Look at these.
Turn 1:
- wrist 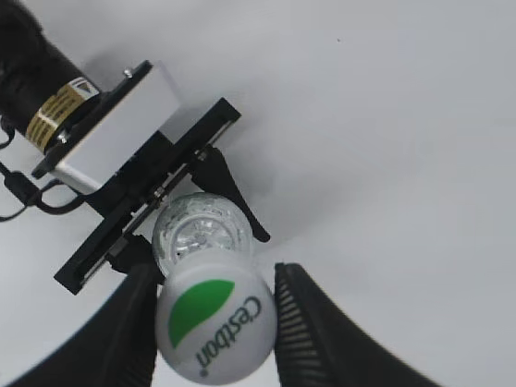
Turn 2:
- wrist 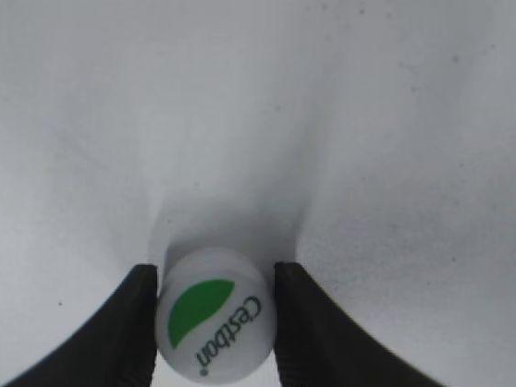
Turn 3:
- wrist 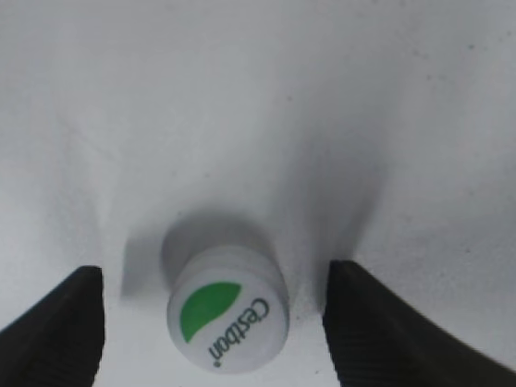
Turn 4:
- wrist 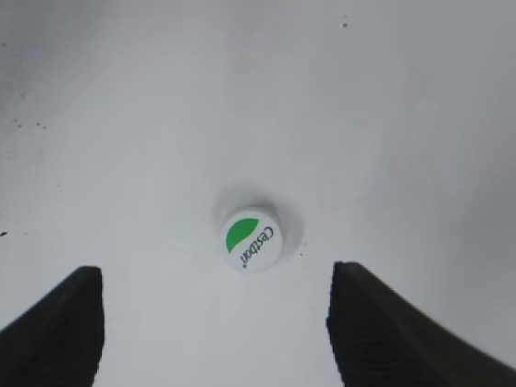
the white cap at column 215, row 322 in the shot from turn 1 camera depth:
0.11 m
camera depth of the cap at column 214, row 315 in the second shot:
0.11 m
